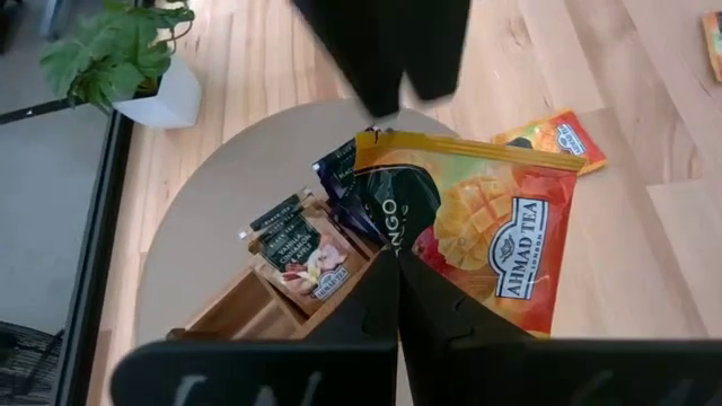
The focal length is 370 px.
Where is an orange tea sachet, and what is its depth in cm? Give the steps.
Location: (467, 201)
Edge pixels: (365, 206), (563, 247)
Size in the image = √((563 − 365)² + (247 − 206)²) = 202 px
Real size ≈ 6.4 cm
Distance from the camera = focal length × real size / size in the image = 370 × 6.4 / 202 = 11.7 cm
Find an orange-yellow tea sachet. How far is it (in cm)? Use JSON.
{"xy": [555, 134], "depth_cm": 32.4}
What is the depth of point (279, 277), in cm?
28.6
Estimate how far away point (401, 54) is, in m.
0.087
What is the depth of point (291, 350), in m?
0.034
